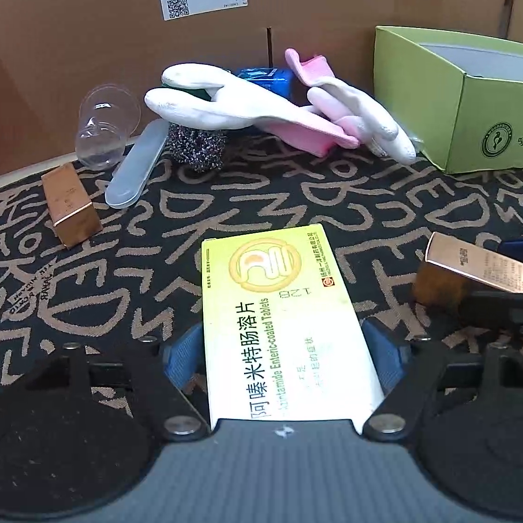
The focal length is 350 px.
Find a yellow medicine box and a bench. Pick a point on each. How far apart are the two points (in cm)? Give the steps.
Yellow medicine box: at (280, 311), depth ≈ 14.1 cm
Bench: at (336, 194), depth ≈ 24.0 cm
Offset across the image ≈ 7.2 cm
Depth offset = 24.0 − 14.1 = 9.9 cm
Distance = √(offset across the image² + depth offset²) = √(7.2² + 9.9²) = 12.2 cm
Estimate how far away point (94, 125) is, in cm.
25.0
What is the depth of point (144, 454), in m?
0.049
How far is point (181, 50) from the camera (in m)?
0.288
